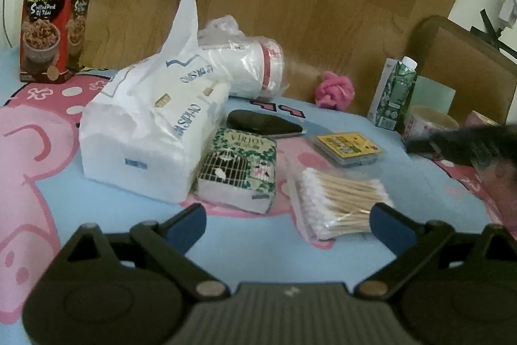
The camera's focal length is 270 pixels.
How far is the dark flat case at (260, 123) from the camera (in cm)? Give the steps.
Physical span ≈ 8.8 cm
Opposite edges: (227, 115), (302, 134)
Apparent span = √((302 − 227)² + (134 − 115)²) = 77 px
Depth = focal length × physical span / apparent span = 270 × 8.8 / 77 = 30.9 cm
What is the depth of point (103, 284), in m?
0.051
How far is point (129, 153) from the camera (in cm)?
15.1
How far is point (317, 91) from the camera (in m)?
0.430
